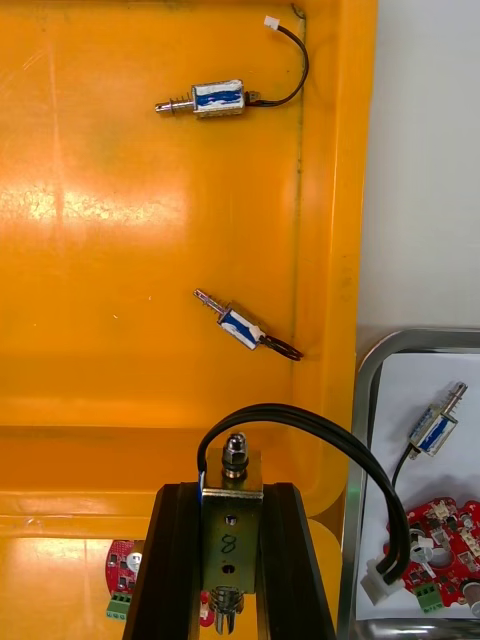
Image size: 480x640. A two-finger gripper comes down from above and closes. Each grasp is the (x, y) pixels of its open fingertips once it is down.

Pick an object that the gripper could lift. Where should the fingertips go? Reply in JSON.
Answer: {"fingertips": [[197, 71], [202, 137]]}

